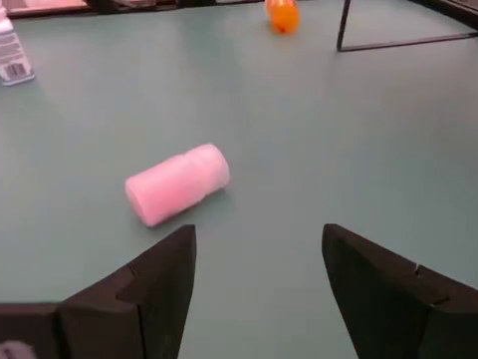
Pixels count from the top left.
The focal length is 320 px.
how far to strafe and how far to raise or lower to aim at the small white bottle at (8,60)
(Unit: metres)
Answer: left: 0.255m, up: 0.057m
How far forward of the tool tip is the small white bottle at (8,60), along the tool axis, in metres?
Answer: 0.284m
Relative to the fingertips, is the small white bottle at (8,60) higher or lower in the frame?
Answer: higher
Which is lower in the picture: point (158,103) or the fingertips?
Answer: the fingertips
